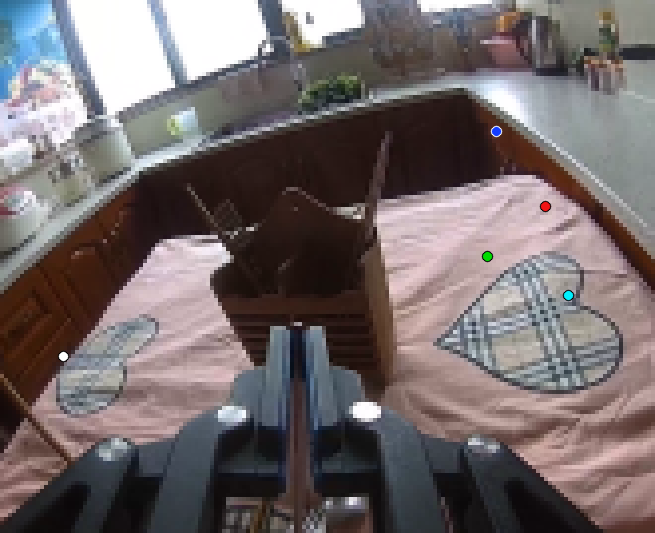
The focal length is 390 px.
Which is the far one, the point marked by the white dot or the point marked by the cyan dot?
point marked by the white dot
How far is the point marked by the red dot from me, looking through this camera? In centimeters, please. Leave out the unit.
52.2
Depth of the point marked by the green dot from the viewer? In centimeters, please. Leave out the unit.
48.1
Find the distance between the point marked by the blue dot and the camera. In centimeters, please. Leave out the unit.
99.6
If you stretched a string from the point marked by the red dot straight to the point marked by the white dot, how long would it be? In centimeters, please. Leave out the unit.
139.3
